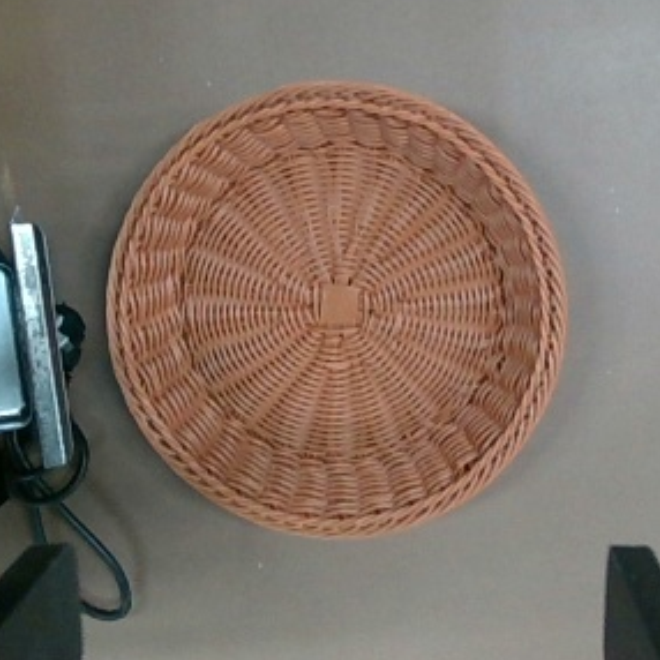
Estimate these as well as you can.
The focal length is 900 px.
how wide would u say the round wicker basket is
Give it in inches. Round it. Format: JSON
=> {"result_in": 11}
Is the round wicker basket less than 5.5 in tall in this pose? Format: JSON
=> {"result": true}
